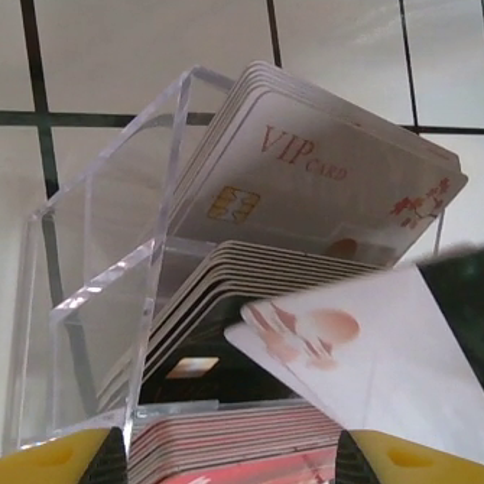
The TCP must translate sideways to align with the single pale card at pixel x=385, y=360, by 3.1cm to the right.
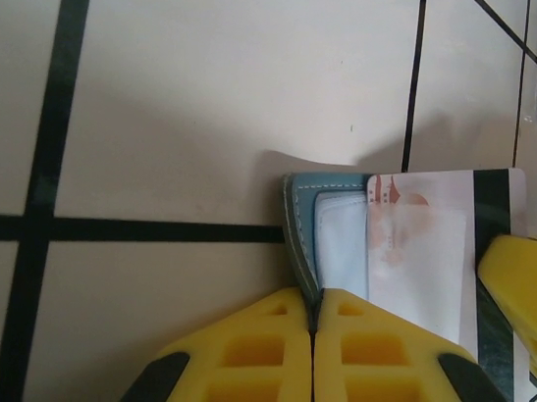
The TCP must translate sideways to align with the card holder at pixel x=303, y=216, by 0.2cm to the left.
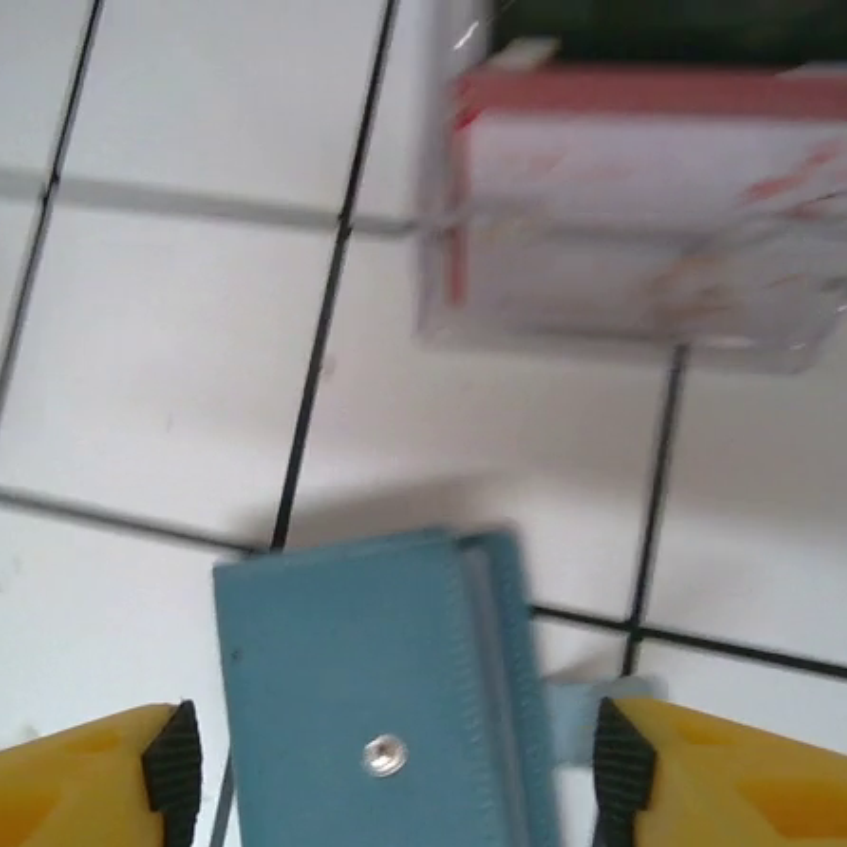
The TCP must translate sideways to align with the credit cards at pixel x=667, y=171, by 6.1cm to the right.
